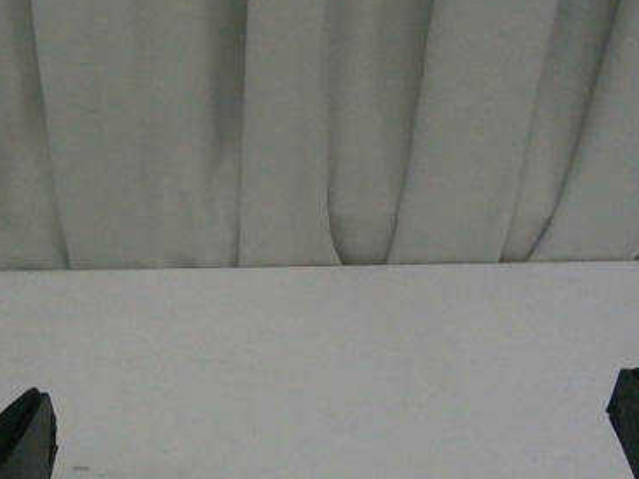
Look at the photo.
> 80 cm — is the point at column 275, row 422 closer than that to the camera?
yes
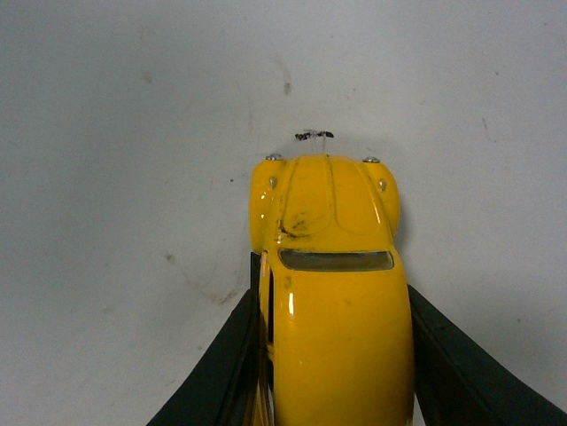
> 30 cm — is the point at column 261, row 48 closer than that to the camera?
yes
